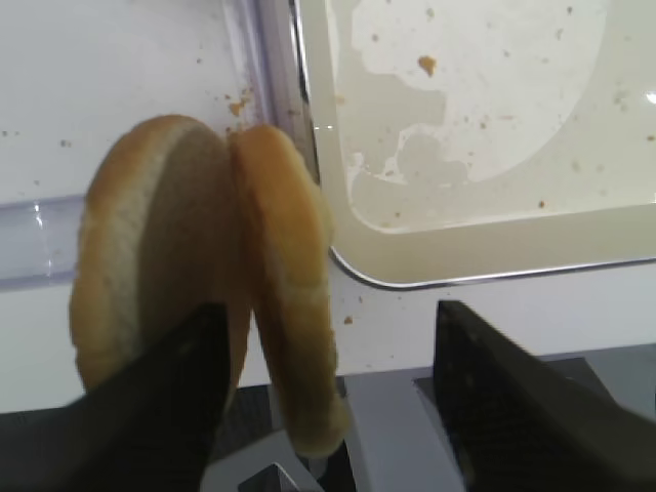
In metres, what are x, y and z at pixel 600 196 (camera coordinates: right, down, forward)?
(0.102, -0.010, 0.191)

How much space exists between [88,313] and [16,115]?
10.8cm

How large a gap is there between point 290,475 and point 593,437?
309 millimetres

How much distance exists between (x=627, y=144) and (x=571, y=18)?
2.01 inches

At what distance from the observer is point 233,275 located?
16.0 centimetres

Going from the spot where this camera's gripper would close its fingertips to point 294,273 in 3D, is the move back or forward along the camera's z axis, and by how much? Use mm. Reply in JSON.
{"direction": "back", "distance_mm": 20}

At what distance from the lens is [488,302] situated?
0.213 m

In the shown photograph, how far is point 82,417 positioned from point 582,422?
0.224 feet

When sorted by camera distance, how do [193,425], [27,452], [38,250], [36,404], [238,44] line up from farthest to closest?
[36,404] > [38,250] > [238,44] > [193,425] > [27,452]

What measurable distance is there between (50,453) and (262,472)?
0.285 m

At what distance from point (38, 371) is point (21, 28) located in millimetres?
142

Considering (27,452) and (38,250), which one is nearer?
(27,452)

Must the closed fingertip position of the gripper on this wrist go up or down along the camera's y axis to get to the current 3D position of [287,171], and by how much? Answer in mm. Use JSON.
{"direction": "up", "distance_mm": 40}

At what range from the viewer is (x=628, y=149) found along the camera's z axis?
0.602ft

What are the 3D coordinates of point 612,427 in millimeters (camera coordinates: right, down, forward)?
(37, 27, 66)

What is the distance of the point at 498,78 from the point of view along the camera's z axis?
0.172 metres

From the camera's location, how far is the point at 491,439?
3.38 inches

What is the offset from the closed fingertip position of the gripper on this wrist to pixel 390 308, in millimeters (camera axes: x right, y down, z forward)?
(25, 8, 92)

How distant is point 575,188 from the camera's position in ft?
0.622

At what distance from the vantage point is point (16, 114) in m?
0.174

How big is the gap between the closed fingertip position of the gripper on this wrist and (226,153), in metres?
0.069

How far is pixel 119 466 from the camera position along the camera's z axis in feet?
0.204

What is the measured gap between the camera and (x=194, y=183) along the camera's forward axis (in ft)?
0.441

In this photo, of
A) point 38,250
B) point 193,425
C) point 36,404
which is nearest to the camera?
point 193,425

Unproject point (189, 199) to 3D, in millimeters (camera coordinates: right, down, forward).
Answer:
(-37, -6, 131)

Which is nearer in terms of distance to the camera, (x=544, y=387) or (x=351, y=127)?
(x=544, y=387)

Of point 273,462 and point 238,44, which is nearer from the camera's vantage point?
point 238,44
